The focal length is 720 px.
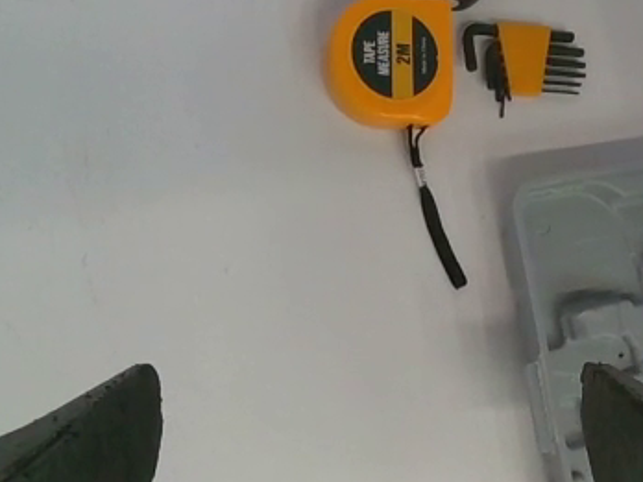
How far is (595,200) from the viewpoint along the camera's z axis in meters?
0.350

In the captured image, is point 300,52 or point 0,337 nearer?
point 0,337

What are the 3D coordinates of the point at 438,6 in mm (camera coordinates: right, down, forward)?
(55, -108, 336)

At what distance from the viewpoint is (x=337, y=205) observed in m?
0.337

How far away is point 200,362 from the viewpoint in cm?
31.8

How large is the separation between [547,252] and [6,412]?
0.829ft

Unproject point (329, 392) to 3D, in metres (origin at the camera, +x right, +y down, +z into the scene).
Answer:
(0.004, 0.069, 0.327)

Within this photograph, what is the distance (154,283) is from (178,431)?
0.065 metres

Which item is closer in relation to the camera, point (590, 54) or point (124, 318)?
point (124, 318)

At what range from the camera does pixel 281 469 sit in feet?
1.047

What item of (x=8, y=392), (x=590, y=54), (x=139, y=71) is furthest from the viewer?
(x=590, y=54)

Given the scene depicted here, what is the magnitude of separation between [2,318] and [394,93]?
7.61 inches

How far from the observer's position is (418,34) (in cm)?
33.2

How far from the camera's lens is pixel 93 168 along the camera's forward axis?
320mm

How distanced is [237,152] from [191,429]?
0.125m

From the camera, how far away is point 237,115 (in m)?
0.334

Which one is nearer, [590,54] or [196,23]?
[196,23]

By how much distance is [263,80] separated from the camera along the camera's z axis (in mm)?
337

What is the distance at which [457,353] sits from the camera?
1.113ft

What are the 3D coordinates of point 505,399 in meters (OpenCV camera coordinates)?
(0.090, 0.077, 0.340)

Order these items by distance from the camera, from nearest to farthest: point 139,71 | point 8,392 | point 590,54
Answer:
point 8,392 < point 139,71 < point 590,54

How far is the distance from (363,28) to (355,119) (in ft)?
0.131

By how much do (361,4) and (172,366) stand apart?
0.593ft
